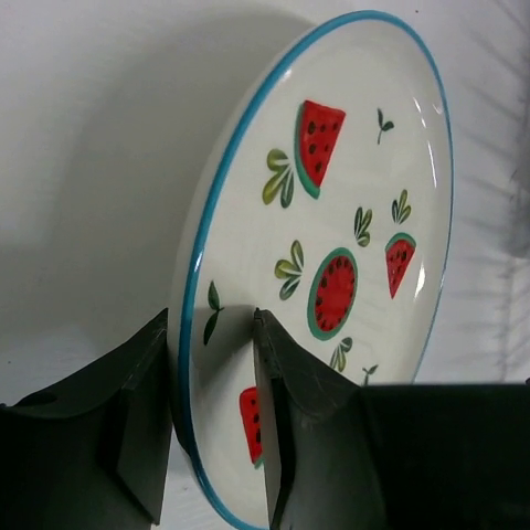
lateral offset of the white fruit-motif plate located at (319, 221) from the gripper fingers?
Right 41 mm.
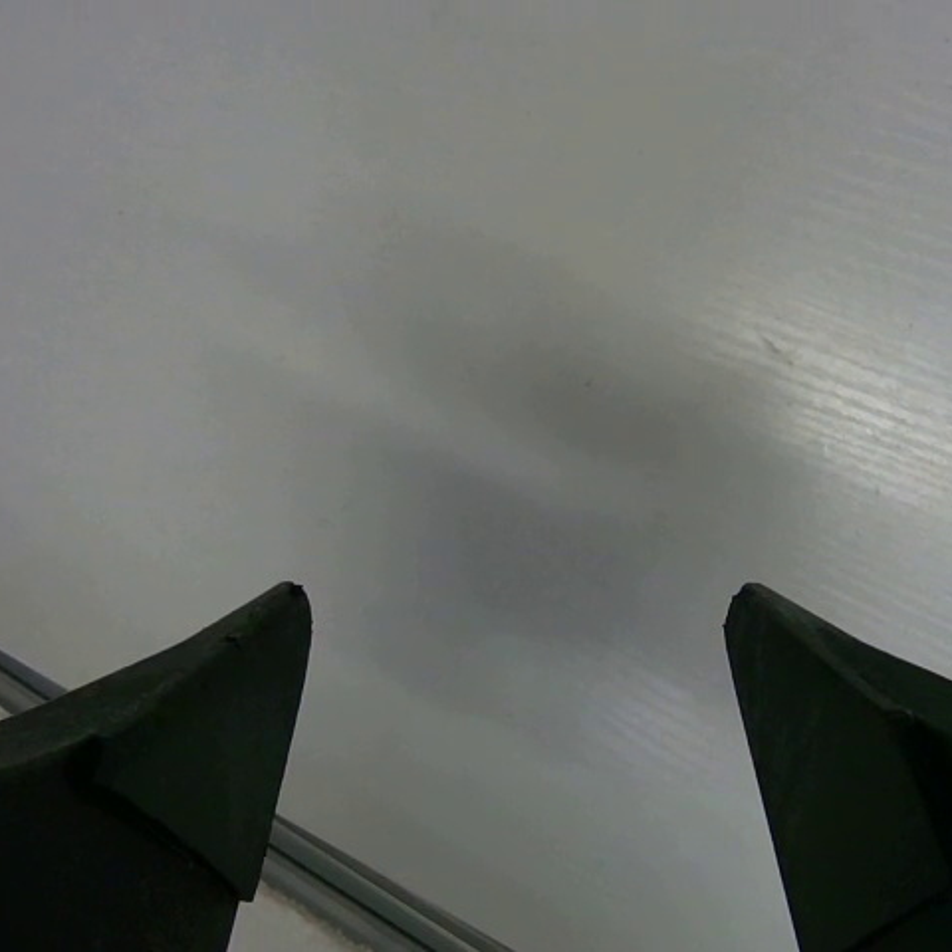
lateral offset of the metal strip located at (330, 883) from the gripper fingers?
Left 75 mm.
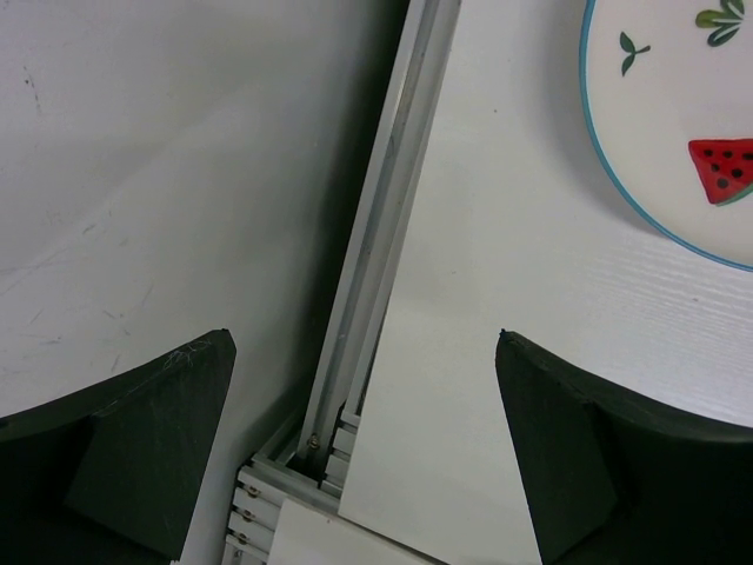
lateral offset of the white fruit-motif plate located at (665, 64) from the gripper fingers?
Right 150 mm.
